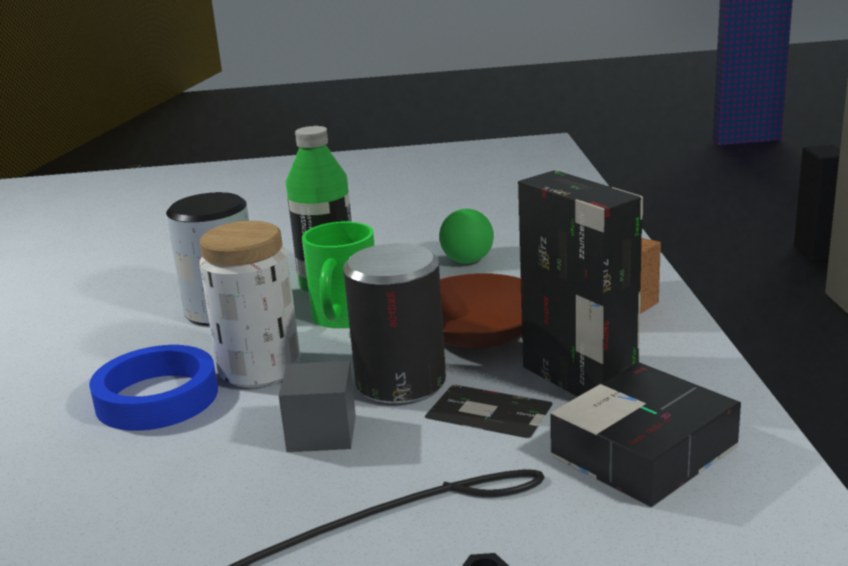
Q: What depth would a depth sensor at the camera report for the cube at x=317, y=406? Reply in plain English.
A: The depth at the cube at x=317, y=406 is 71.5 cm.
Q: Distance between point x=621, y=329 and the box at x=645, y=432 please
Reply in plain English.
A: Between point x=621, y=329 and the box at x=645, y=432, the distance is 10.3 cm.
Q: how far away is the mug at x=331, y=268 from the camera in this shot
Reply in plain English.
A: The mug at x=331, y=268 sits 87.1 cm from the camera.
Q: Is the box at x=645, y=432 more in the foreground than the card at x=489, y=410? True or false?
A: true
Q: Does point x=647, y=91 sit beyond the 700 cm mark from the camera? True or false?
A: false
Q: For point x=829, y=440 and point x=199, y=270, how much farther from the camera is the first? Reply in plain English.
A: The distance from the camera to point x=829, y=440 minus the distance to point x=199, y=270 comes out to 97.7 cm.
